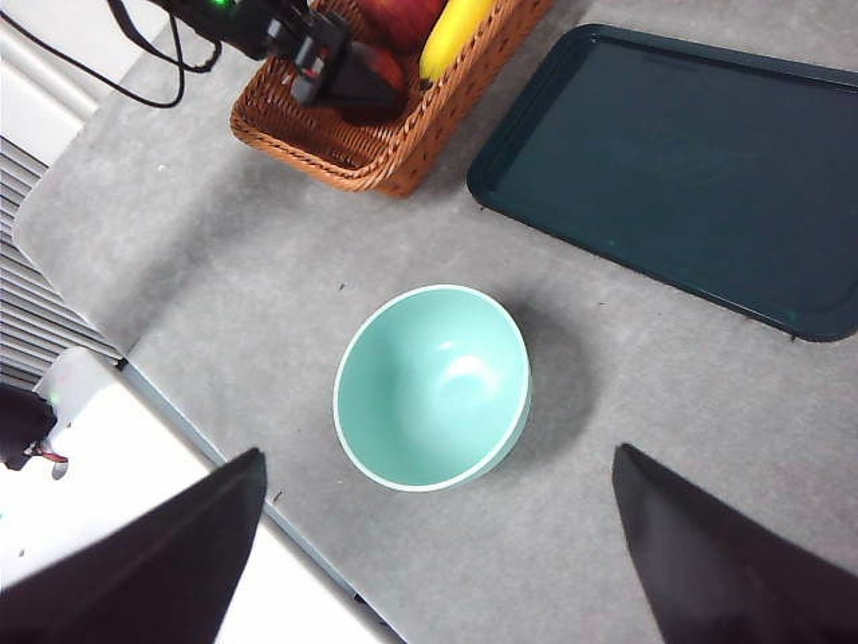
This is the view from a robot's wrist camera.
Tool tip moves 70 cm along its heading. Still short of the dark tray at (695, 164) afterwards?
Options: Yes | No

No

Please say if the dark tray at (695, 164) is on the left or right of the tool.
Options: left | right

right

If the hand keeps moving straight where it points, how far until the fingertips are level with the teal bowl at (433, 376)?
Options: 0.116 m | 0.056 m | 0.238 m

0.238 m

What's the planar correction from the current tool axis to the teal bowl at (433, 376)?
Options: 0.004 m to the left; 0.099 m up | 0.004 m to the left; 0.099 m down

0.004 m to the left; 0.099 m down

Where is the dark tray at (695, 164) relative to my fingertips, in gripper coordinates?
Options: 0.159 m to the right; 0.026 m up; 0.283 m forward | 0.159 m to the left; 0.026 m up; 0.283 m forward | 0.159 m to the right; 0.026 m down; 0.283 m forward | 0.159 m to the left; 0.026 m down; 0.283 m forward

0.159 m to the right; 0.026 m up; 0.283 m forward

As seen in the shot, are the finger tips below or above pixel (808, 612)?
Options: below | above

above

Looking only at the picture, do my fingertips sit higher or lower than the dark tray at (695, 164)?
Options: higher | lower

lower

